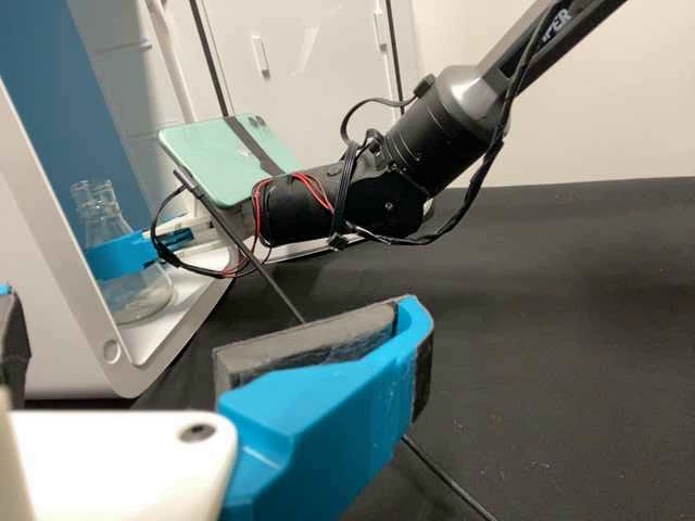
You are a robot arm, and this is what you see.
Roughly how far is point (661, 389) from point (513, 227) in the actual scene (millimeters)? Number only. 295
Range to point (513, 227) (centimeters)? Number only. 59.3
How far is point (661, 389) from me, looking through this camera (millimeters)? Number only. 327
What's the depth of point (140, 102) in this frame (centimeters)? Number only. 53.4
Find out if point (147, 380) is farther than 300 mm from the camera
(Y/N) Y
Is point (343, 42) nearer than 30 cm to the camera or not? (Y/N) N
